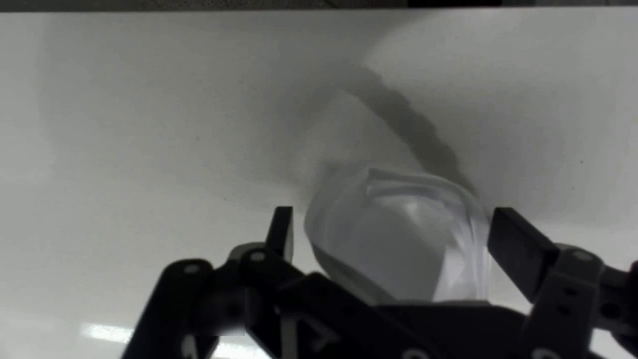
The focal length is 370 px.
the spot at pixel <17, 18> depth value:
20 centimeters
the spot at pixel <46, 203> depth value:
20 centimeters
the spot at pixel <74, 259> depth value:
20 centimeters
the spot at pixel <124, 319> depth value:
19 centimeters
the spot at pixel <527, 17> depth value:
16 centimeters
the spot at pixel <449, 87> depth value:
17 centimeters
